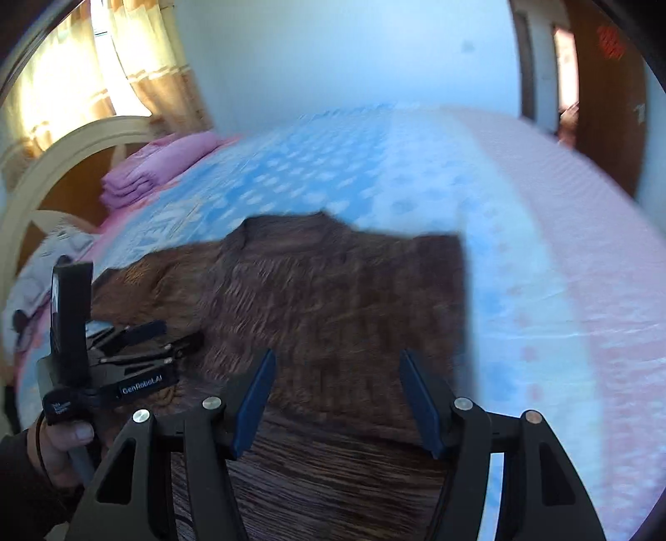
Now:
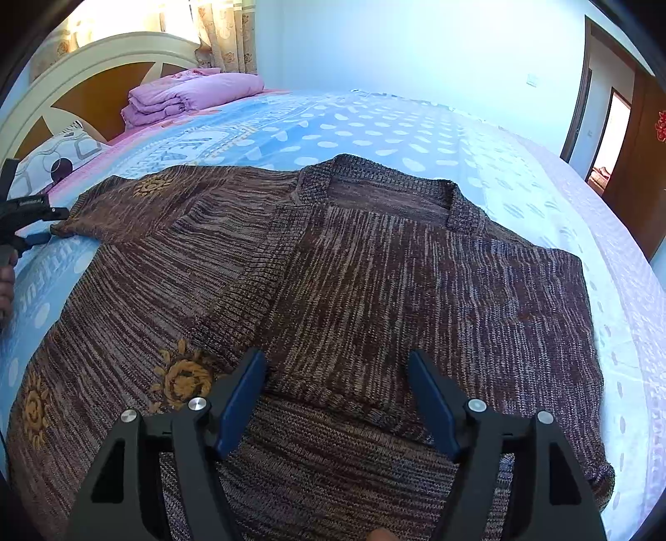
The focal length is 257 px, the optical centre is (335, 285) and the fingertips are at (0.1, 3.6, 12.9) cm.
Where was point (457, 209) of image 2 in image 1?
[326, 234]
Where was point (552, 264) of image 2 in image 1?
[408, 252]
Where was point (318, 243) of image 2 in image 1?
[226, 294]
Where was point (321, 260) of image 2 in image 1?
[227, 305]
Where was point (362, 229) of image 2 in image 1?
[253, 274]
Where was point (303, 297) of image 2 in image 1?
[216, 331]
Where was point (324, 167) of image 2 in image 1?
[238, 232]
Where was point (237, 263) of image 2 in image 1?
[187, 320]
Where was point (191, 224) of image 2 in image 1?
[162, 299]
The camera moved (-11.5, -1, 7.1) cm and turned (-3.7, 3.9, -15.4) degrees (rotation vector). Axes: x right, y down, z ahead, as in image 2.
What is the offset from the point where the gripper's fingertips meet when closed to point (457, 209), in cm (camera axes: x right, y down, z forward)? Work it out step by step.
In image 1: (326, 234)
Lens distortion: too large to triangulate
Depth by eye ≈ 19.5 cm
Right of the camera ≈ 10.4 cm
Down from the camera ≈ -6.5 cm
Offset = (right, down, depth) − fingertips = (10.4, -6.5, 19.5) − (0.1, 3.6, 12.9) = (10.3, -10.1, 6.6) cm
Would closing now pinch that exact spot? no
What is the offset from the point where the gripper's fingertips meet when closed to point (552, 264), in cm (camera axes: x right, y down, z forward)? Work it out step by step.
In image 1: (408, 252)
Lens distortion: too large to triangulate
Depth by eye ≈ 15.1 cm
Right of the camera ≈ 17.4 cm
Down from the camera ≈ -1.7 cm
Offset = (right, down, depth) − fingertips = (17.4, -1.7, 15.1) − (0.1, 3.6, 12.9) = (17.3, -5.3, 2.2) cm
Would closing now pinch that exact spot? no
